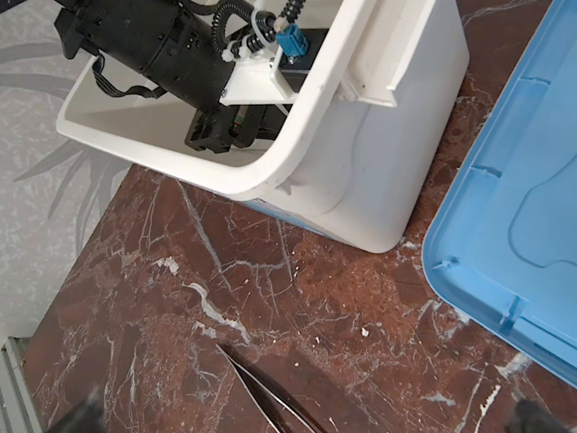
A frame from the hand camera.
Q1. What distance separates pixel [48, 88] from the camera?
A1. Around 60.8 cm.

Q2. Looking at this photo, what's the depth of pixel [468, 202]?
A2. Around 29.5 cm.

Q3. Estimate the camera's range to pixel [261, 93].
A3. Around 27.9 cm.

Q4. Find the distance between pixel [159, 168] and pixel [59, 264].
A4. Around 54.9 cm.

